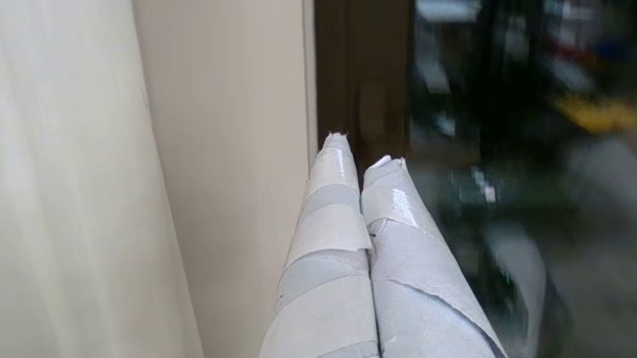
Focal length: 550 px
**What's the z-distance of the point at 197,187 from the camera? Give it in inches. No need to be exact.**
23 inches from the camera.

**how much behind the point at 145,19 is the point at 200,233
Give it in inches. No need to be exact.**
3 inches, approximately.

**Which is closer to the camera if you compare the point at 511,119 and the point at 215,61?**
The point at 215,61 is the nearer one.

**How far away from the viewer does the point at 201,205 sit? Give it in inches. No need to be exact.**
23 inches or so.

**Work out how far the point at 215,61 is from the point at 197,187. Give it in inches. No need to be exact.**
It's about 5 inches.

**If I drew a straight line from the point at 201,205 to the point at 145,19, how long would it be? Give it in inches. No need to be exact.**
Approximately 8 inches.

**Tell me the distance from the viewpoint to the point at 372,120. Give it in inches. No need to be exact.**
Approximately 25 inches.

